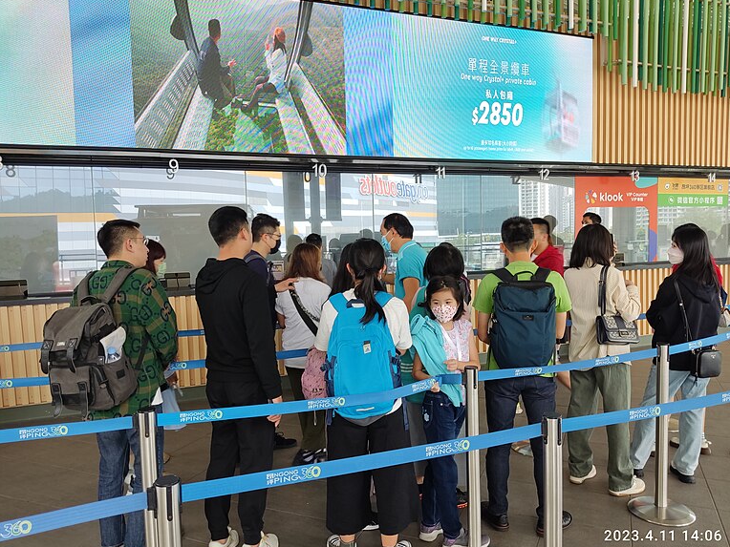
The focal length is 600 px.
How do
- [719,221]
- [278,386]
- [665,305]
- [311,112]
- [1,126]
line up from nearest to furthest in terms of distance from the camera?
1. [278,386]
2. [665,305]
3. [1,126]
4. [311,112]
5. [719,221]

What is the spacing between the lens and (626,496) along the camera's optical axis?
3637 mm

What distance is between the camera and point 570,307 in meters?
3.38

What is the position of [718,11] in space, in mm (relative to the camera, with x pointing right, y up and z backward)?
(4634, 3436, -7854)

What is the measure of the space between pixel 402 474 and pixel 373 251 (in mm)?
1077

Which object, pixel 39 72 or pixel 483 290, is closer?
pixel 483 290

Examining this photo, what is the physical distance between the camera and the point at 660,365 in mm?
3437

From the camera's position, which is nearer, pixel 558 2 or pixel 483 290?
pixel 483 290

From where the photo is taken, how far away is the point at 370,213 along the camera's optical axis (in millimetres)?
6827

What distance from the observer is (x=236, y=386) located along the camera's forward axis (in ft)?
9.66

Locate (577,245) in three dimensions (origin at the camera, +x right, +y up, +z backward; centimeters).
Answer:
(132, 17, -370)

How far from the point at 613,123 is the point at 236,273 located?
633cm

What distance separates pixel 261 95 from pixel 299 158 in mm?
753

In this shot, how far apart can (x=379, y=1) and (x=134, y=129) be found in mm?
2809

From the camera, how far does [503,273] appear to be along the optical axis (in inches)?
125

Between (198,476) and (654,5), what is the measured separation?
752 cm

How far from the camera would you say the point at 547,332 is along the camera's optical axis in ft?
10.3

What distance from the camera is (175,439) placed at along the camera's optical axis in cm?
492

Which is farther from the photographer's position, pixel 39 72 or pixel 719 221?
pixel 719 221

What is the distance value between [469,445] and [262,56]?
14.6ft

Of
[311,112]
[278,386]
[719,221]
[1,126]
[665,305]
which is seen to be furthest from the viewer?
[719,221]

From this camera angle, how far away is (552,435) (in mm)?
2419

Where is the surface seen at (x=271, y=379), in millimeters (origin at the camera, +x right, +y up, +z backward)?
(-448, -510, -2869)
